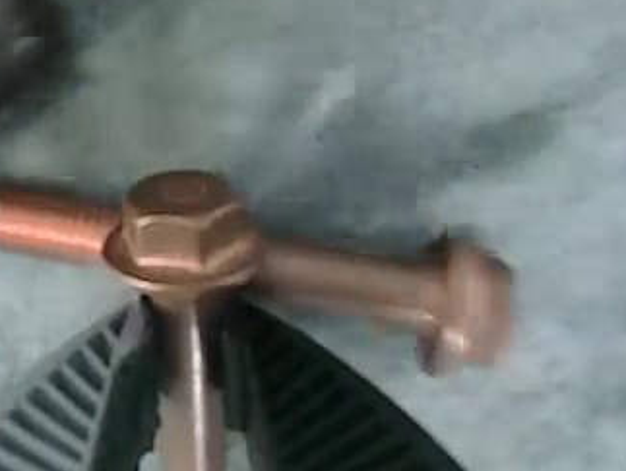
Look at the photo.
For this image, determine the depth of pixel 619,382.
I'd say 5.3 inches.
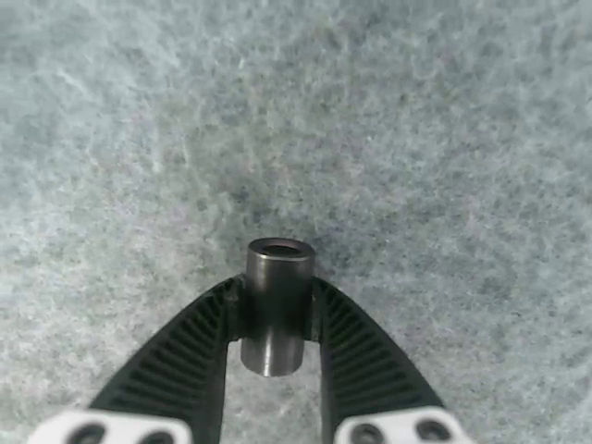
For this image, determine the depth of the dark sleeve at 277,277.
I'd say 4.2 inches.
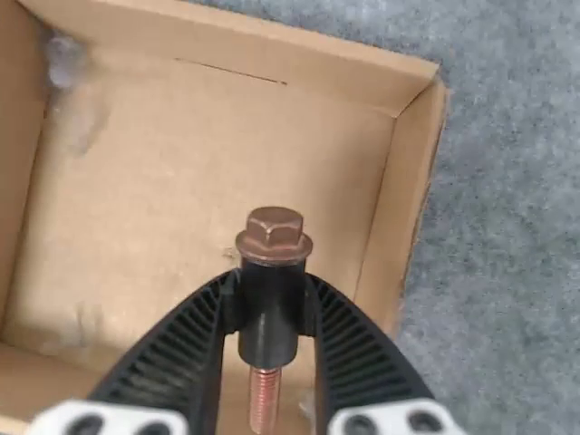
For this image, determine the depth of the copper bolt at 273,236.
I'd say 4.2 inches.
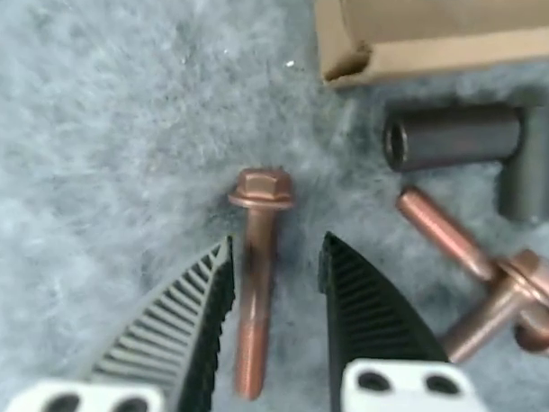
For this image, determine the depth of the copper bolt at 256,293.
I'd say 4.9 inches.
